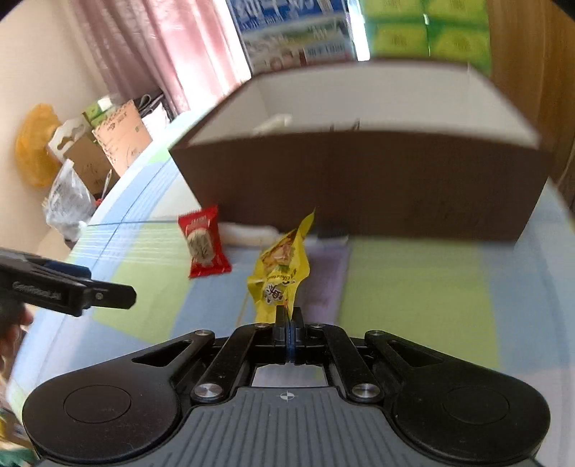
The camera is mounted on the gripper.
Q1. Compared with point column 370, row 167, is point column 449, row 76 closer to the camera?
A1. No

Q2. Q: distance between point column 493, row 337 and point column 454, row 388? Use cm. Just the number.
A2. 17.1

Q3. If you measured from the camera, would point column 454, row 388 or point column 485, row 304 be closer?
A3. point column 454, row 388

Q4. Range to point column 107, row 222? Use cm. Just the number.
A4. 41.8

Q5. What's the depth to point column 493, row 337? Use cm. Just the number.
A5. 16.0

